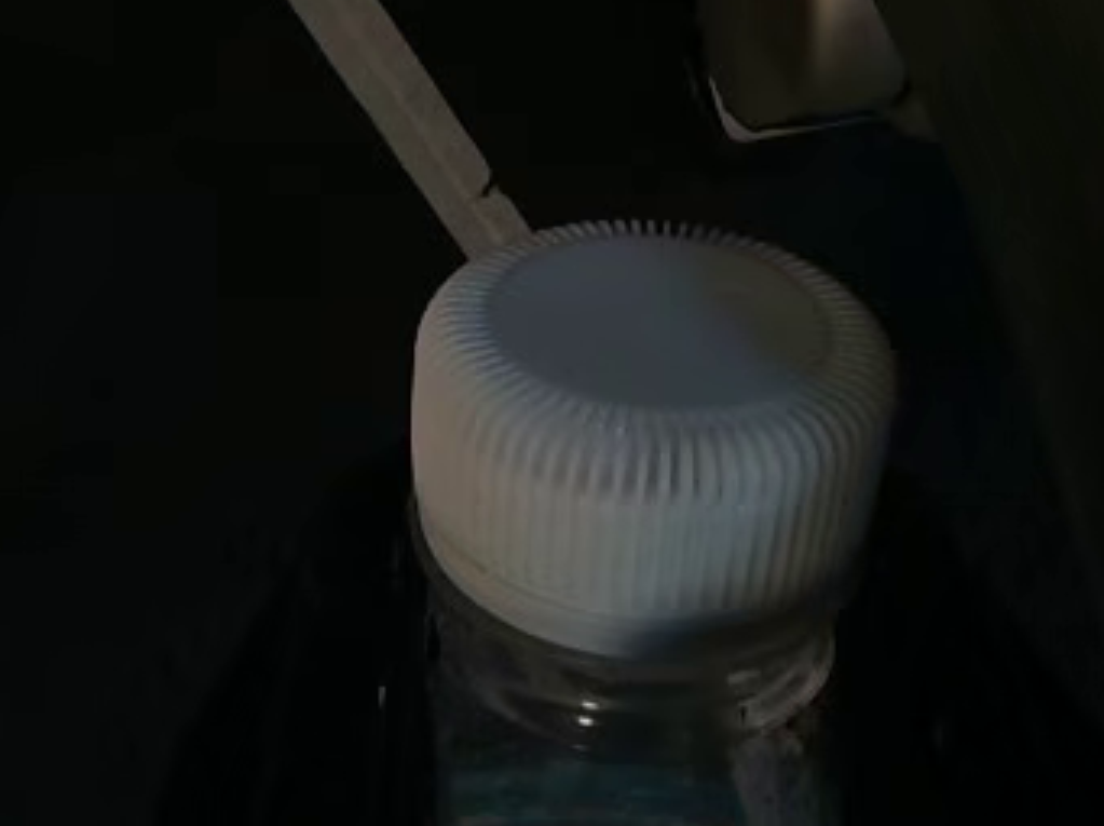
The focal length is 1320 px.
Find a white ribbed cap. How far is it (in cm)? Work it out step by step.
Position in the image: (652, 413)
Edge pixels: (412, 420), (879, 465)
Span in the image = sqrt((879 - 412)^2 + (465 - 420)^2) = 469 px
Physical span ≈ 2.6 cm
Distance from the camera = focal length * physical span / span in the image = 1320 * 2.6 / 469 = 7.3 cm
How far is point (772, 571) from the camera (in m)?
0.071
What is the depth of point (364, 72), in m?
0.396
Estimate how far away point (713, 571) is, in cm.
7.0
